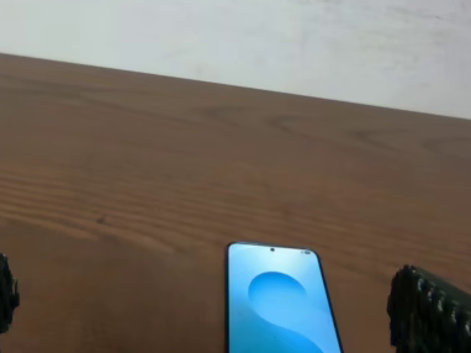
The arm's lateral step to align the jaws with the phone near (281, 331) is 5.3 cm right.
In the gripper frame, the vertical correction needed to align with the phone near (281, 331) is 15.1 cm down.
The forward offset of the phone near (281, 331) from the gripper's fingertips along the approach axis is 11.0 cm.
